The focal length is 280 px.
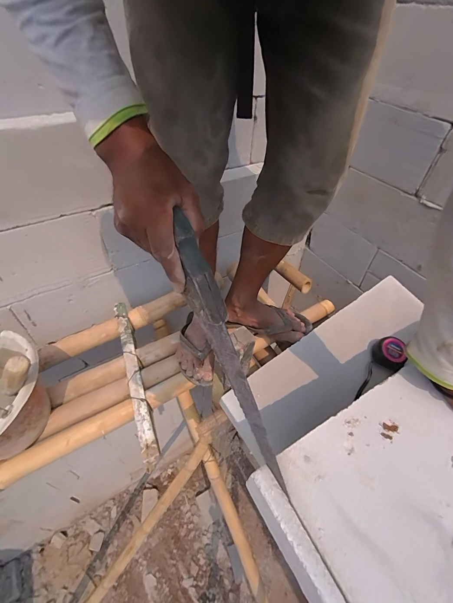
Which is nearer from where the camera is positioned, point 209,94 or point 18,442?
point 209,94

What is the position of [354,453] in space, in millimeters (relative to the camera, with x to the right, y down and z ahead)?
(160, 190, 353)

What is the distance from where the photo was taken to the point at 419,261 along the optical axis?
36.93 inches

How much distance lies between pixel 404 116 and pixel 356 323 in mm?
634

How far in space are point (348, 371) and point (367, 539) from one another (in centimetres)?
40.4

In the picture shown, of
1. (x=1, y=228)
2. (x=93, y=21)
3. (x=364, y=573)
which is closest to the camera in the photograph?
(x=93, y=21)

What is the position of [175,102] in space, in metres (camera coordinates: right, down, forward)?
(-0.071, -0.276, 0.392)

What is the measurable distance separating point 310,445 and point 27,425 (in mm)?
542

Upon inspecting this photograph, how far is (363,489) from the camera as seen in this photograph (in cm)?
33.1

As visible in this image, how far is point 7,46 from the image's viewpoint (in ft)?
1.828

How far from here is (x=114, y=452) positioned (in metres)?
1.805

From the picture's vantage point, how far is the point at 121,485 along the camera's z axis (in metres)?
2.376

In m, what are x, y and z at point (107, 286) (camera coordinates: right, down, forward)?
(-0.388, -0.050, 0.921)

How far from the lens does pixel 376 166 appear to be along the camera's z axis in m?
0.946

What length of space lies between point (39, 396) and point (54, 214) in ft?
1.426

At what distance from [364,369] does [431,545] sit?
398mm

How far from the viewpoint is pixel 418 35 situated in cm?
73.1

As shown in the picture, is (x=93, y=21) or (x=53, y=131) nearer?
(x=93, y=21)

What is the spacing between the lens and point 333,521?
307 millimetres

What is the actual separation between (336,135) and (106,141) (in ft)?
1.092

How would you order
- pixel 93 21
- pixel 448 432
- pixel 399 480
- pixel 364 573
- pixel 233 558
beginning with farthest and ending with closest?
1. pixel 233 558
2. pixel 448 432
3. pixel 399 480
4. pixel 364 573
5. pixel 93 21

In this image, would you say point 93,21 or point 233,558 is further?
point 233,558

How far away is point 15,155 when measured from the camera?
600mm
